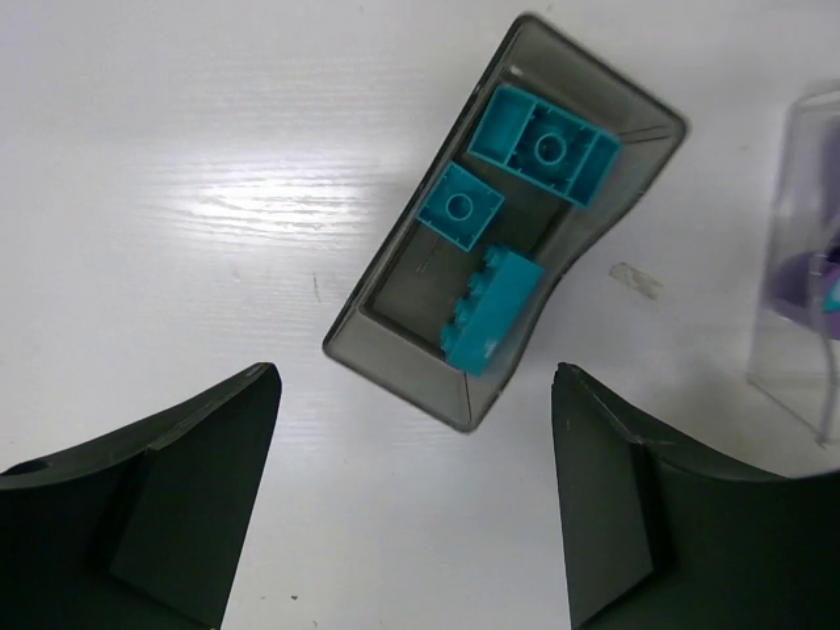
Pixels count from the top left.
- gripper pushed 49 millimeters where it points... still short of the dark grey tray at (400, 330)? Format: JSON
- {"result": true}
